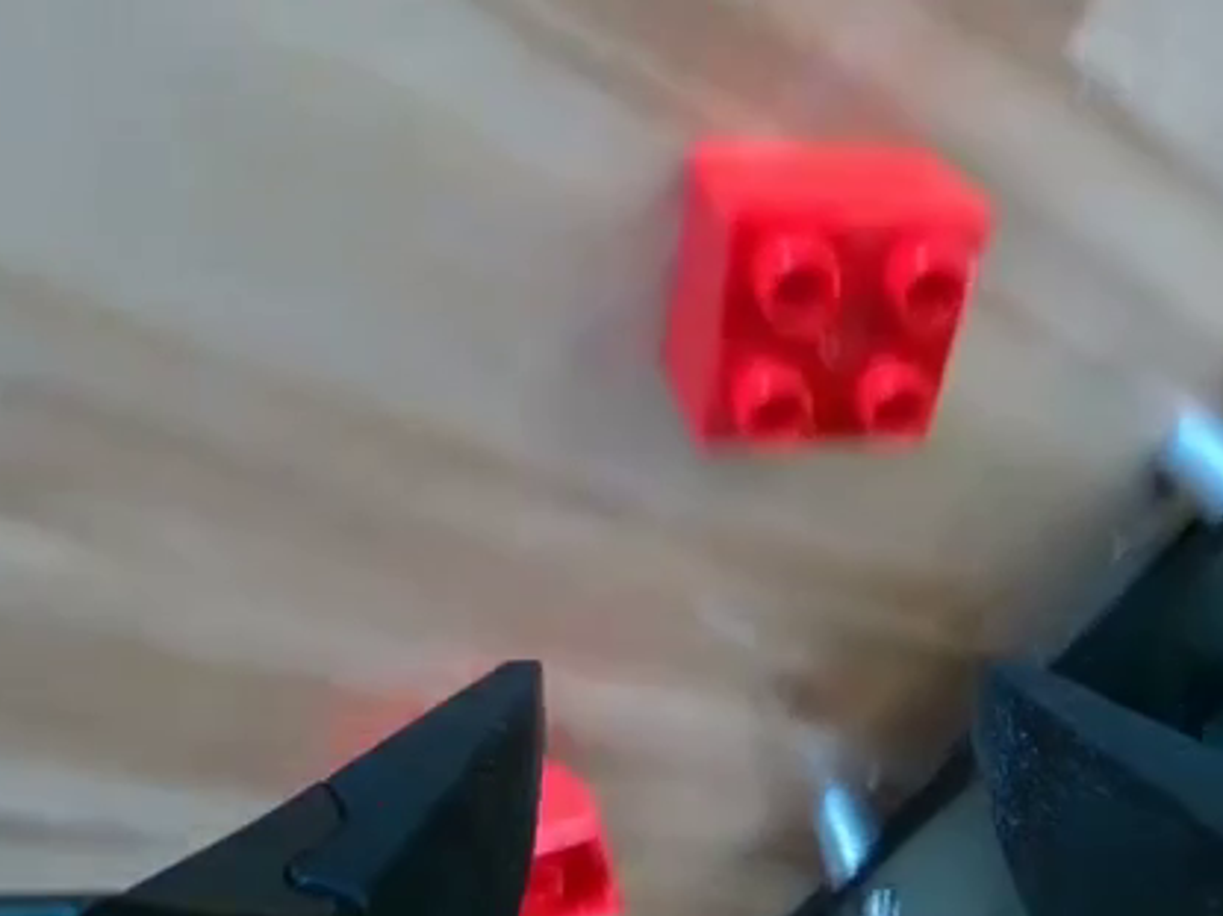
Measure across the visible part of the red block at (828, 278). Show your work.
Actual span ≈ 3.8 cm
Edge pixels: (817, 439), (838, 145)
Span in the image = √((838 − 817)² + (439 − 145)²) = 295 px
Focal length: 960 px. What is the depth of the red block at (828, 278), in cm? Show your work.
Depth = focal length × actual span / span in the image = 960 × 3.8 / 295 = 12.4 cm
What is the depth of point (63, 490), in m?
0.13
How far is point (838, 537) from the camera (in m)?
0.17
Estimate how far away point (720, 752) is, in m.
0.20
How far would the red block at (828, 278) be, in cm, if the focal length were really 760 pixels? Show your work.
Depth = focal length × actual span / span in the image = 760 × 3.8 / 295 = 9.8 cm
